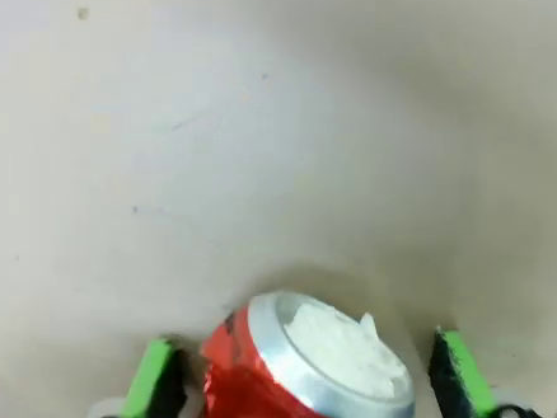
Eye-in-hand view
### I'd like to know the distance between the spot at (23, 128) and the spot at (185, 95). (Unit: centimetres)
5.8 cm

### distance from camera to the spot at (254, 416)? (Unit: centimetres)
10.4 cm

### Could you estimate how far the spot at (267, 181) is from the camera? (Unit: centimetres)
13.4 cm

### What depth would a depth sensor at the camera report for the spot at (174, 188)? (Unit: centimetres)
13.7 cm

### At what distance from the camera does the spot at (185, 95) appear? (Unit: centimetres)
12.9 cm

